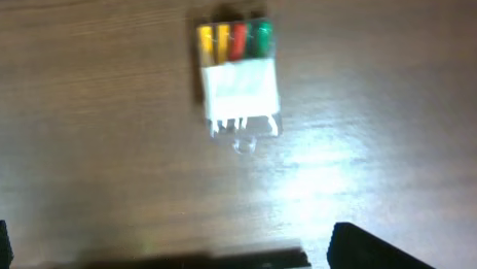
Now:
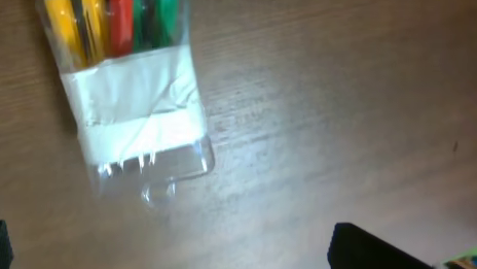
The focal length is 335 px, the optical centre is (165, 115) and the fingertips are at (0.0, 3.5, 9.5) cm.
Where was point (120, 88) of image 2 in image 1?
[231, 78]
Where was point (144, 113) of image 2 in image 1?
[243, 93]
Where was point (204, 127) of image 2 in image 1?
[277, 107]
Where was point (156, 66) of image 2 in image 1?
[253, 68]
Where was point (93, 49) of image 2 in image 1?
[220, 56]
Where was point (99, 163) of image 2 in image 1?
[213, 119]
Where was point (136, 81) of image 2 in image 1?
[240, 75]
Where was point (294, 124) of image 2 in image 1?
[344, 119]
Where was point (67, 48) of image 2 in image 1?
[206, 54]
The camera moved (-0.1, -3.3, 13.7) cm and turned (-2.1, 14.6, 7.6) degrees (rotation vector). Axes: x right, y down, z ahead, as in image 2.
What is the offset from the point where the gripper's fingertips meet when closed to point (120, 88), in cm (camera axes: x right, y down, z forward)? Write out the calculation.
Match in image 1: (231, 78)
Lens distortion: small
With the camera's turn undone = (231, 78) rotated by (2.1, -14.6, -7.6) degrees = (139, 63)
Shift in y = 63 - 88 = -25 px
Pixels from centre = 63 - 115 = -52 px
Depth = (focal length × move down - pixels from centre × move ahead) / shift = (335 × (-3.3) - (-52) × 13.7) / (-25) = (-1105.5 - (-712.4)) / (-25) = -393.1 / (-25) = 15.7 cm
Right of the camera = (x - centre x) × depth / focal length = (120 - 165) × 15.7 / 335 = -2.1 cm
Down from the camera = (y - centre y) × depth / focal length = (88 - 115) × 15.7 / 335 = -1.3 cm
From the fingertips = (right, down, depth) - fingertips = (-2.1, -1.3, 15.7) - (0.0, 3.5, 9.5) = (-2.1, -4.8, 6.2) cm
Would the fingertips close on that exact spot? no
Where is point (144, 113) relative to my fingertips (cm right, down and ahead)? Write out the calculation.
Match in image 1: (243, 93)
Lens distortion: small
With the camera's turn undone = (243, 93) rotated by (2.1, -14.6, -7.6) degrees = (152, 77)
Shift in y = 77 - 113 = -36 px
Pixels from centre = 77 - 115 = -38 px
Depth = (focal length × move down - pixels from centre × move ahead) / shift = (335 × (-3.3) - (-38) × 13.7) / (-36) = (-1105.5 - (-520.6)) / (-36) = -584.9 / (-36) = 16.2 cm
Right of the camera = (x - centre x) × depth / focal length = (144 - 165) × 16.2 / 335 = -1.0 cm
Down from the camera = (y - centre y) × depth / focal length = (113 - 115) × 16.2 / 335 = -0.1 cm
From the fingertips = (right, down, depth) - fingertips = (-1.0, -0.1, 16.2) - (0.0, 3.5, 9.5) = (-1.0, -3.6, 6.7) cm
Would the fingertips close on that exact spot? no
